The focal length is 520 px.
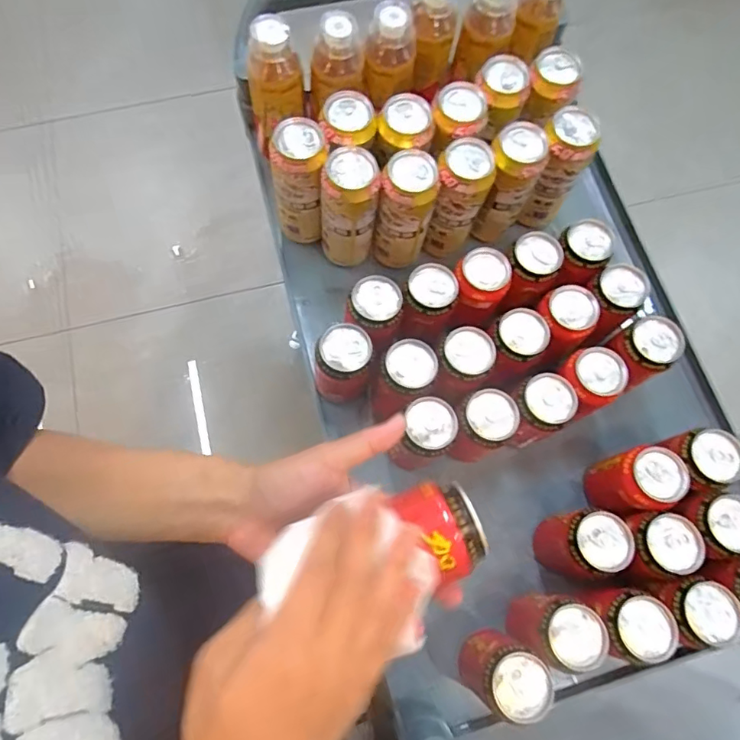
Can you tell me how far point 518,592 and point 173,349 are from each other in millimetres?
1376

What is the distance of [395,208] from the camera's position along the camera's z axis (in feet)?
1.891

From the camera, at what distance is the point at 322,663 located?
27.5 cm

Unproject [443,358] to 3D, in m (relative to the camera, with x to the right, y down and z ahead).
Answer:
(0.078, -0.012, 0.562)

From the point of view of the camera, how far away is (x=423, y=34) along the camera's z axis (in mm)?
649

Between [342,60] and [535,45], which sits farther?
[535,45]

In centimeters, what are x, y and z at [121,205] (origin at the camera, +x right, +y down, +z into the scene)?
(-82.9, -55.1, 174.7)

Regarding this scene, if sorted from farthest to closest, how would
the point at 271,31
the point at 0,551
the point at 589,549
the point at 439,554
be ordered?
the point at 271,31 > the point at 589,549 > the point at 439,554 > the point at 0,551

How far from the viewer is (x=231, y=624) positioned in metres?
0.288

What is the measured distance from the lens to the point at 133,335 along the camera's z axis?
1629 mm

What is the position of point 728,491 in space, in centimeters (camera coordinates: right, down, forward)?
(36.0, 12.2, 52.5)

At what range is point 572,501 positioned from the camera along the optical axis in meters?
0.634

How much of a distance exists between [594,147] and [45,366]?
1.627 metres

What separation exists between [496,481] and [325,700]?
0.390 m

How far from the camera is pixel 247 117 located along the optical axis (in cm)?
74.4

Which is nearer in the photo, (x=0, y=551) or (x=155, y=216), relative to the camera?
(x=0, y=551)

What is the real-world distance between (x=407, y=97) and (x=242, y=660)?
0.557 m

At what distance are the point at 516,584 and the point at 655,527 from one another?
162mm

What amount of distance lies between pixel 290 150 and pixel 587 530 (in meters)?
0.488

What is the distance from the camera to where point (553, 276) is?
1.985 ft

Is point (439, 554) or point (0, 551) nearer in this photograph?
point (0, 551)

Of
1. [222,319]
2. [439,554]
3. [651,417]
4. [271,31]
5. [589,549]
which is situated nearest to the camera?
[439,554]

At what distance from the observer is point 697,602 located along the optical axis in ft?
1.614
